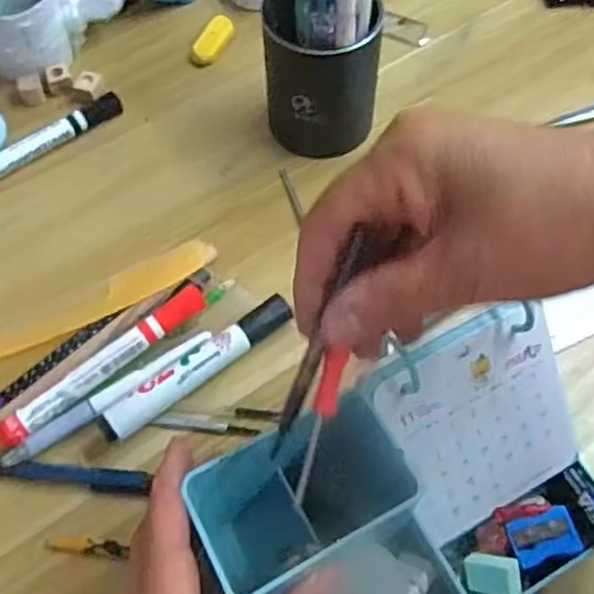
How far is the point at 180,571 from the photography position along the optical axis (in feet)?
0.901

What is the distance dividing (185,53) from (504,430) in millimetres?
402

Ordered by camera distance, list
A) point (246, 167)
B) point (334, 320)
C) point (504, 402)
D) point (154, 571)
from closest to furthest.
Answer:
point (334, 320) → point (154, 571) → point (504, 402) → point (246, 167)

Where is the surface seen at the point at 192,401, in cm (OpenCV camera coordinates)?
(-6.2, 6.2, 41.5)

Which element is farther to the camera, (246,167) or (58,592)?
(246,167)

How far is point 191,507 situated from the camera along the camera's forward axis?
0.284 metres

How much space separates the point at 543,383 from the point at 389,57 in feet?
1.043

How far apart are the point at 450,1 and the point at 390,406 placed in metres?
0.418

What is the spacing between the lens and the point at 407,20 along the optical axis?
0.575 metres

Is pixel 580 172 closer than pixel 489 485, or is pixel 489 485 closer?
pixel 580 172

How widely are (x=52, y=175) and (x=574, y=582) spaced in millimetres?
423

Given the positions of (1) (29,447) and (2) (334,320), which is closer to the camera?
(2) (334,320)

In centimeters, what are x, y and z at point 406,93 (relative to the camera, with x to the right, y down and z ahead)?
(8.7, -16.2, 53.7)

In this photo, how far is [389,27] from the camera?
568 mm

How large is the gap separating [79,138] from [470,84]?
1.027 feet

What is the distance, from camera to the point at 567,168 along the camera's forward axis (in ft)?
0.646

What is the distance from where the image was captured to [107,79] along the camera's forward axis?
1.762 feet

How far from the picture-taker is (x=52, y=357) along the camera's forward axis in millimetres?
423

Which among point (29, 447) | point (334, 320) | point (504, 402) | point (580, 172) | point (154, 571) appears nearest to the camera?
point (580, 172)

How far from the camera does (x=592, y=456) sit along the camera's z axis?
1.322ft

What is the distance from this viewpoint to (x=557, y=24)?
57.4 cm

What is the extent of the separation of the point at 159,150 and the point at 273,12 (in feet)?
0.476

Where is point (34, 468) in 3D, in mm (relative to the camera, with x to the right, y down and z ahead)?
(-148, 96, 393)
